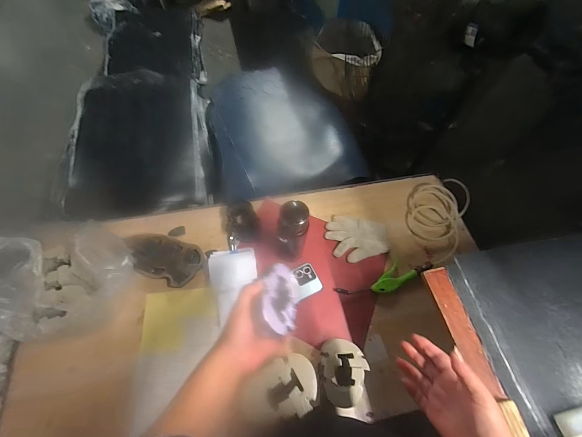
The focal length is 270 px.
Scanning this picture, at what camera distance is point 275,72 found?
1.60 m

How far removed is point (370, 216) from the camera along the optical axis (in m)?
0.86

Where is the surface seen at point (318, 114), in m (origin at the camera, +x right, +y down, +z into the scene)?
(0.139, -0.523, 1.371)

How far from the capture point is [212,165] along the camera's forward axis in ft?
4.63

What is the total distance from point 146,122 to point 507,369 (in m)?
1.56

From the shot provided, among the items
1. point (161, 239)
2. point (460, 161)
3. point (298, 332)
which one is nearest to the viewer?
point (298, 332)

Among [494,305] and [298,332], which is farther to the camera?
[298,332]

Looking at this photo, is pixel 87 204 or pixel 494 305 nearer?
pixel 494 305

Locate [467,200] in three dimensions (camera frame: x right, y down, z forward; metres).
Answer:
(0.558, -0.058, 0.858)

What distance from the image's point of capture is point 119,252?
66.1cm

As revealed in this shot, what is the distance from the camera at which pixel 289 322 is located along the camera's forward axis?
1.354 ft

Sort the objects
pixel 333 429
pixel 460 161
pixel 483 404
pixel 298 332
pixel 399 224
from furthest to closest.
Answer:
pixel 460 161
pixel 399 224
pixel 298 332
pixel 333 429
pixel 483 404

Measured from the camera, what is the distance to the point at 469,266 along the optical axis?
501mm

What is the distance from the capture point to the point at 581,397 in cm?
40.5

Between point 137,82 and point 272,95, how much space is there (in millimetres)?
771

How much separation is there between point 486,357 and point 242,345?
38.1 centimetres

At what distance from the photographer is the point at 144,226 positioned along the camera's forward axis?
76.8cm

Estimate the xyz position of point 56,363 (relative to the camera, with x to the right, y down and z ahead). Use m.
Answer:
(-0.545, 0.336, 0.633)

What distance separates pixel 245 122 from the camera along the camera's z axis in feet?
4.44

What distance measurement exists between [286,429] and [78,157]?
4.571 feet

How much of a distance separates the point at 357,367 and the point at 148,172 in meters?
1.19

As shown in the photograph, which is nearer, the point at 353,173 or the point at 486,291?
the point at 486,291

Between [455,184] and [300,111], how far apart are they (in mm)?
835
